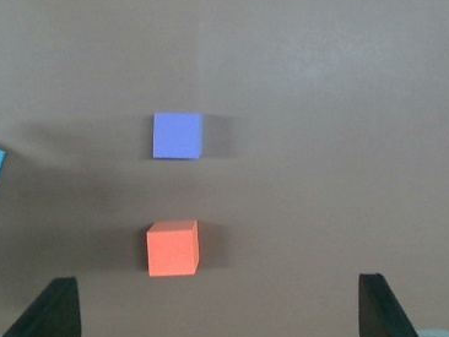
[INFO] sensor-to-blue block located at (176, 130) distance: 25 inches
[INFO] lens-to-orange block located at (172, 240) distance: 25 inches
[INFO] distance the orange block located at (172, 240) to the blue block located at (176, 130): 6 inches
